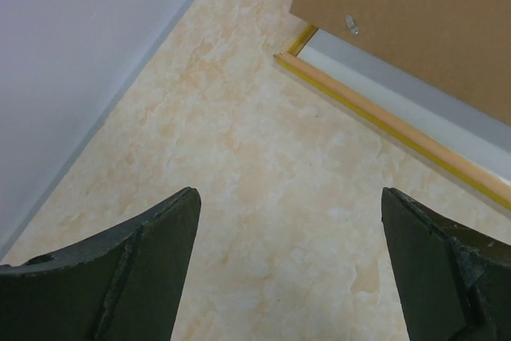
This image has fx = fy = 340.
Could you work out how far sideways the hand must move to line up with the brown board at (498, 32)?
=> 7.0 inches to the right.
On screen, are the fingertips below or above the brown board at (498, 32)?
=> Below.
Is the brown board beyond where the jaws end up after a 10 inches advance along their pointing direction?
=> No.
